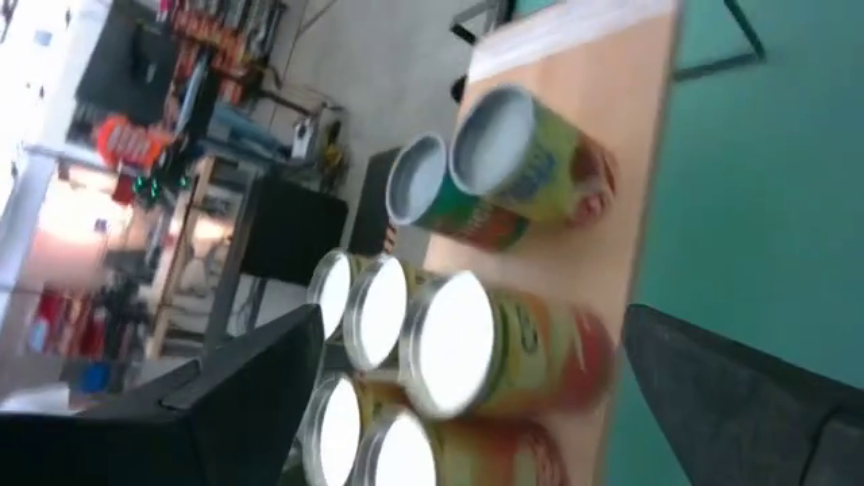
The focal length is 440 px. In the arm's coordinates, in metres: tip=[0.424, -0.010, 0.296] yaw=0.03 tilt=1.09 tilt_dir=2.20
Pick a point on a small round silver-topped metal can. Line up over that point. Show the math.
Small round silver-topped metal can: at (340, 267)
Going straight down, the gripper lands at: (786, 414)
Offset right in the image ≈ -0.184 m
Offset up in the image ≈ 0.098 m
Image right, in the arm's axes = (cos(yaw), sin(yaw)) = (cos(0.03), sin(0.03)) = (1.000, 0.030)
Image up, in the arm's axes = (-sin(yaw), cos(yaw)) = (-0.030, 1.000)
Move = offset right × image right + offset up × image up = -0.184 × (1.000, 0.030) + 0.098 × (-0.030, 1.000) = (-0.187, 0.092) m
Goal = tip + move = (0.424, -0.010) + (-0.187, 0.092) = (0.237, 0.082) m
Length of the move = √((-0.187)² + 0.092²) = 0.208 m
Lined up before the move (within 0.02 m)? 0.208 ≥ 0.02, so no
